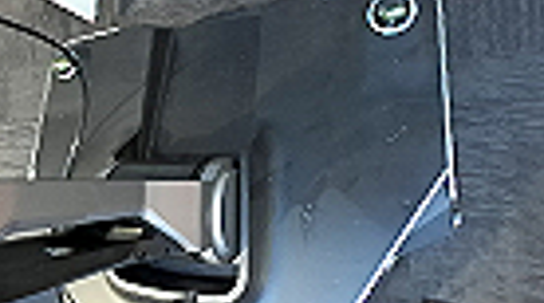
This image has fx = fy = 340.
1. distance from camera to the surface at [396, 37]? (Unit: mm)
417 mm.
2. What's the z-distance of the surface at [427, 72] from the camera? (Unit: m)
0.400 m.
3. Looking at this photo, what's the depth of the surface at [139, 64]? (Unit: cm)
54.4 cm.
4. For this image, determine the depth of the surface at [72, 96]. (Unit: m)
0.578 m.
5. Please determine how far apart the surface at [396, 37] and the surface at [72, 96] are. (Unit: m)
0.522 m.
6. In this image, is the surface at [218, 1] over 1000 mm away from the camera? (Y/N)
N.
